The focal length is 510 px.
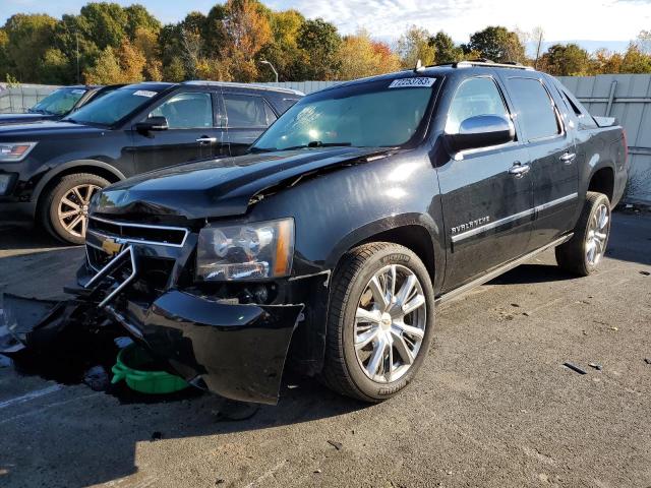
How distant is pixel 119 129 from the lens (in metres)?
5.96

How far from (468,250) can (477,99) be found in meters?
1.11

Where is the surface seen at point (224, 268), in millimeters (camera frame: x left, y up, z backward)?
(447, -110, -2264)

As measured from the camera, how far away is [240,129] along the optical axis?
668cm

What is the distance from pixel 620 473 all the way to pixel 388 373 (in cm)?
115

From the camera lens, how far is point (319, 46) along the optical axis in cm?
4772

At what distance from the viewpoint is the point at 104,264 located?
9.46ft

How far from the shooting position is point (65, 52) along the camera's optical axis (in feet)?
247

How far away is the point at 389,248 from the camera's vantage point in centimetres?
270

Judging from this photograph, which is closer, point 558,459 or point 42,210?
point 558,459

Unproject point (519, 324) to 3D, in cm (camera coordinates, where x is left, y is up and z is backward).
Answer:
(-147, -61, -388)

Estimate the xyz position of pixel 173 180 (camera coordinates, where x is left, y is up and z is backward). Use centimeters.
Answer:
(81, 34, -274)

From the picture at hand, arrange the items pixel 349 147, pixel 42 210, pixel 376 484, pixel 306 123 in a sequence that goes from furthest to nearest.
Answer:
pixel 42 210, pixel 306 123, pixel 349 147, pixel 376 484

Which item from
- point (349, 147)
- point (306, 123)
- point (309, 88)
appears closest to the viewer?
point (349, 147)

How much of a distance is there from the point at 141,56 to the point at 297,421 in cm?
7031

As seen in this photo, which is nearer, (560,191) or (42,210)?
(560,191)

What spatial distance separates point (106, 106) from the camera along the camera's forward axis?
21.2ft

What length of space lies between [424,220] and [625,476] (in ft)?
4.98

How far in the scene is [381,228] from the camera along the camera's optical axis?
267 centimetres

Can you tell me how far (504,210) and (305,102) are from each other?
1817 millimetres

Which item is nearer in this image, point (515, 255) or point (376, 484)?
point (376, 484)

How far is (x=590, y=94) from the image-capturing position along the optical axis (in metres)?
10.2

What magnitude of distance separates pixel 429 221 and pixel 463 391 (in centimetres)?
100
